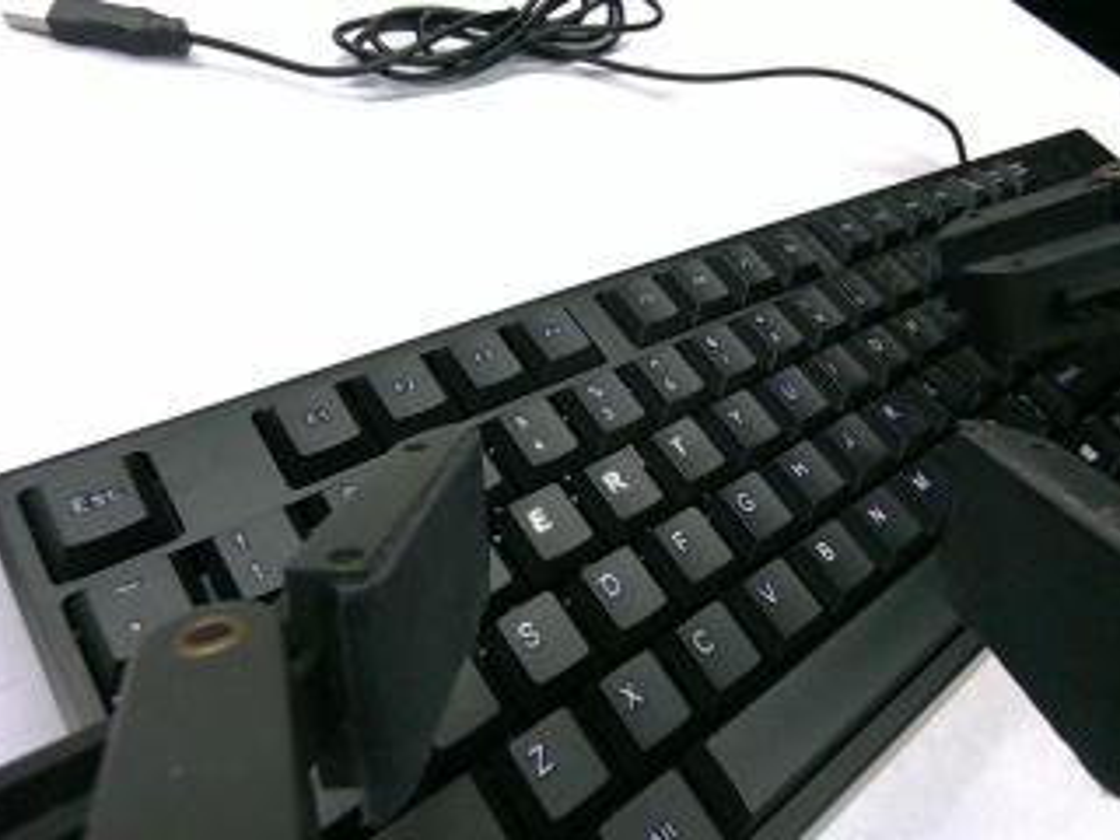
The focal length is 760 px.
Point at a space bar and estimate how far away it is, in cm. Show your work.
Position in the image: (785, 736)
Edges: (805, 663), (859, 723)
Size in the image = √((859 − 805)² + (723 − 663)²) = 81 px
Actual size ≈ 1.5 cm
Depth = focal length × actual size ÷ size in the image = 760 × 1.5 ÷ 81 = 14.1 cm
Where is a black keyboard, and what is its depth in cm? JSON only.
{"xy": [715, 400], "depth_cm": 19.0}
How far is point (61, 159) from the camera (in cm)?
19.8
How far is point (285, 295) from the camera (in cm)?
19.3
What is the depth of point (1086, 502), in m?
0.078
